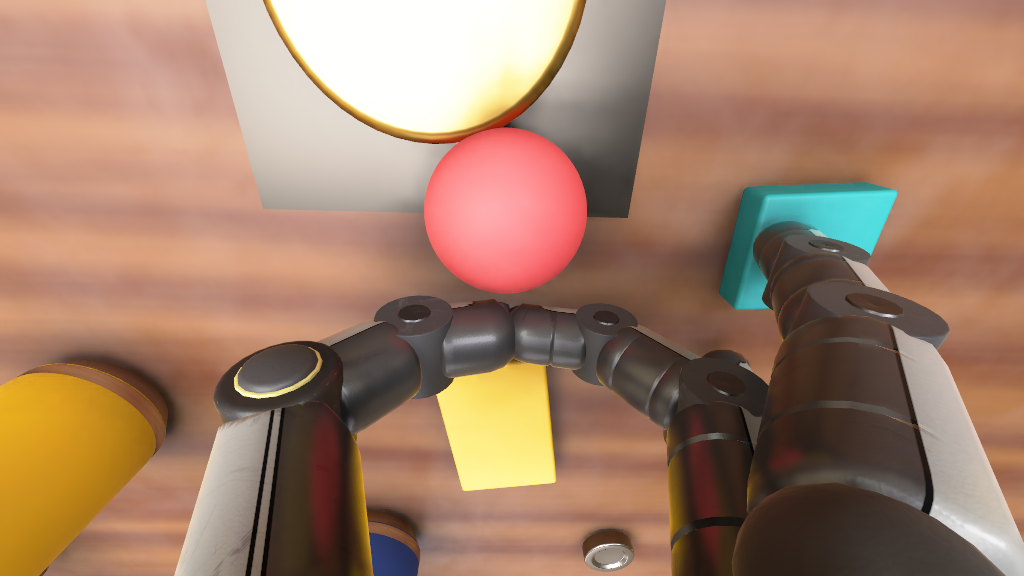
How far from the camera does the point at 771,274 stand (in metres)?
0.123

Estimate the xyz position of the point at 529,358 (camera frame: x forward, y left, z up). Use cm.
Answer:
(13.3, -0.6, -2.5)

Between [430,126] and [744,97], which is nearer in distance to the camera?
[430,126]

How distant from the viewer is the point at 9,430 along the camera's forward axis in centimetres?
14.6

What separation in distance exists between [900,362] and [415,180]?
0.478 feet

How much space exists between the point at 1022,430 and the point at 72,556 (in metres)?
0.616

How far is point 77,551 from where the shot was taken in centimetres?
26.3

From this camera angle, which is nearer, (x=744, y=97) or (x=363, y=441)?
(x=744, y=97)

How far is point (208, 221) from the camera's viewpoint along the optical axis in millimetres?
157

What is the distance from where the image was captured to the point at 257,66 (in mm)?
132

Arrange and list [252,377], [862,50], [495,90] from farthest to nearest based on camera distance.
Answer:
[862,50]
[495,90]
[252,377]

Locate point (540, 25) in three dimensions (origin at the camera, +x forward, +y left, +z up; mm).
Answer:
(105, -8, 72)

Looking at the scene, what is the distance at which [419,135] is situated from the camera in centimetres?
11.8

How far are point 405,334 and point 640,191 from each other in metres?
0.107

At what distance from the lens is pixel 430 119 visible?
0.379ft

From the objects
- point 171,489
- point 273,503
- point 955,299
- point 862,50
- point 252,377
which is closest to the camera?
point 273,503

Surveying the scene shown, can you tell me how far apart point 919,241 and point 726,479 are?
0.569 ft

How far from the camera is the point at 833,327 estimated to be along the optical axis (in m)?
0.073

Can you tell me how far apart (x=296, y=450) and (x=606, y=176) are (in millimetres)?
135

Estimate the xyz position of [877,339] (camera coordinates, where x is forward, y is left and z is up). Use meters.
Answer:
(0.067, -0.064, -0.009)

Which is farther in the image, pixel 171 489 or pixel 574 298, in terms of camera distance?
pixel 171 489

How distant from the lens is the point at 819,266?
10.0 cm

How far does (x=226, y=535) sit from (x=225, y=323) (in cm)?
15.1
